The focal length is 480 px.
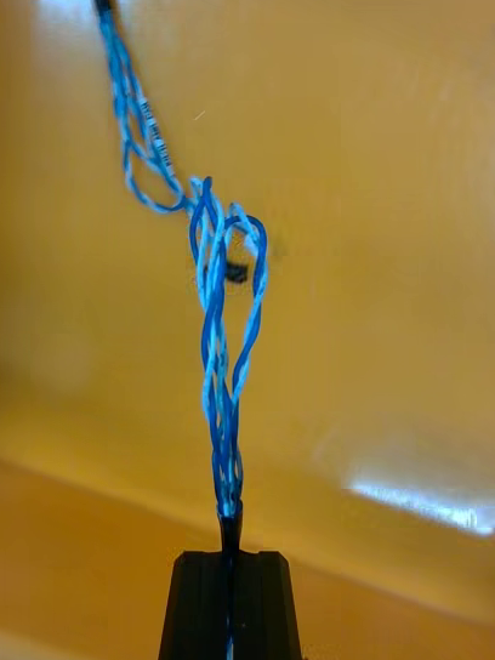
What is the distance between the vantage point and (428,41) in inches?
5.09

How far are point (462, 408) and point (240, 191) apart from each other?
4.30 inches

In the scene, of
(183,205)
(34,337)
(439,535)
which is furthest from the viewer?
(439,535)

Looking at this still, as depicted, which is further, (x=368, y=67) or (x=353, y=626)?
(x=353, y=626)

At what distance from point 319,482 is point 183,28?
165 millimetres

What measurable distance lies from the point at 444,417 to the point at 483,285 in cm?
5.1

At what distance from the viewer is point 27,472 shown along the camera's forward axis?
0.206 meters

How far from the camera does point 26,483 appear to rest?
202 millimetres

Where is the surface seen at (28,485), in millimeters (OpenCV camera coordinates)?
(-94, 67, 201)

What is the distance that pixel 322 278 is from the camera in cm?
15.8

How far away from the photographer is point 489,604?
21.4cm

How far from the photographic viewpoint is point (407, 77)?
0.436 feet

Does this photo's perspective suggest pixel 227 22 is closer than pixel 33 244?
Yes

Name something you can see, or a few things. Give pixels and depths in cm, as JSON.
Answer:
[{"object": "yellow bin", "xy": [415, 188], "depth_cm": 14.5}]

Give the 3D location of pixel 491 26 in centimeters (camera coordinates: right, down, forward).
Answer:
(6.4, -8.0, 12.7)

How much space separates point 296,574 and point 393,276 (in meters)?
0.137

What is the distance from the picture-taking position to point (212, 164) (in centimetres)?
14.7

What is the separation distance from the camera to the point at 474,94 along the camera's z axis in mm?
133
